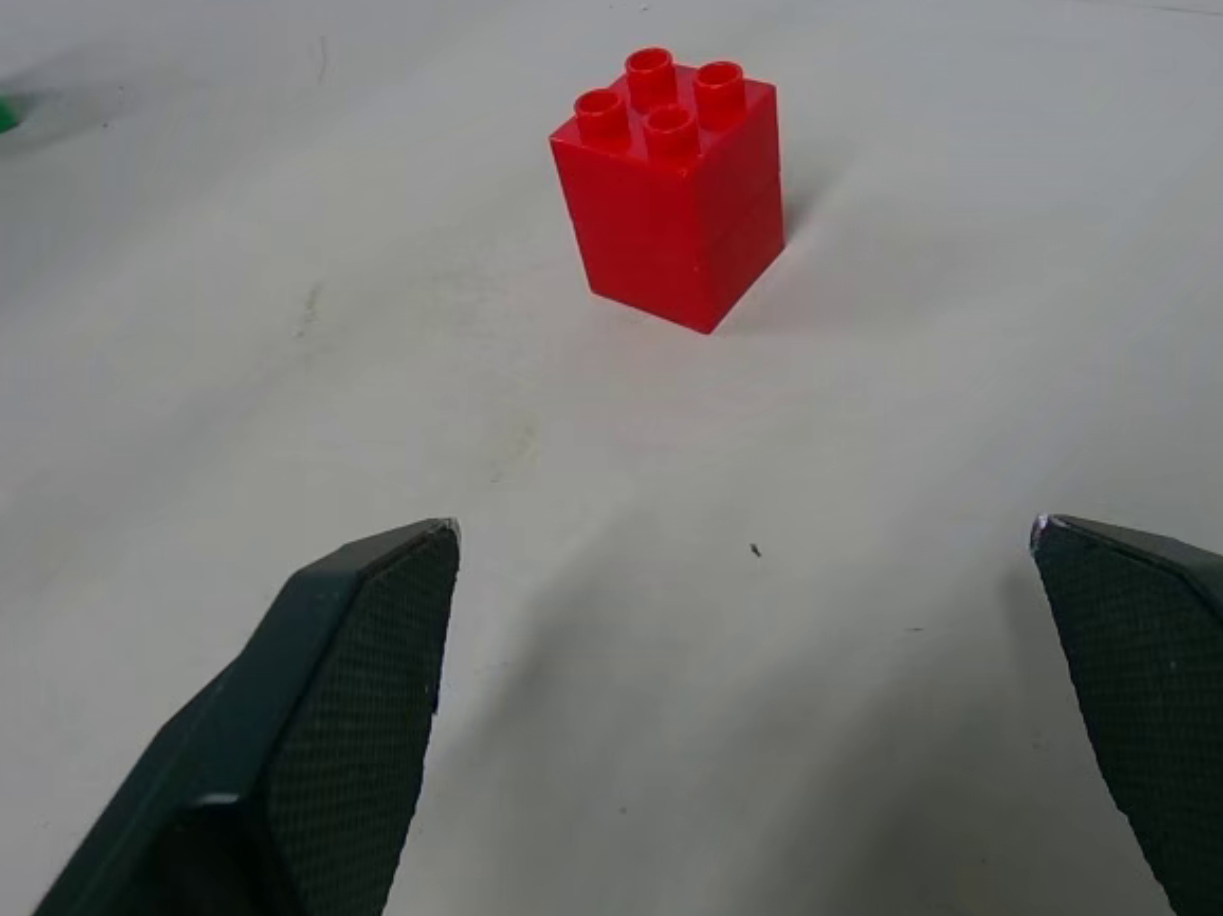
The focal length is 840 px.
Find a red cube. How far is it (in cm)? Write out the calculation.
Position in the image: (671, 187)
Edges: (659, 49), (677, 323)
Size in the image = sqrt((677 - 659)^2 + (323 - 49)^2) = 275 px
True size ≈ 5.3 cm
Depth = focal length * true size / size in the image = 840 * 5.3 / 275 = 16.2 cm
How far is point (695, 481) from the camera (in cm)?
14.7
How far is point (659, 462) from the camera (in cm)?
15.1
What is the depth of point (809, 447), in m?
0.147
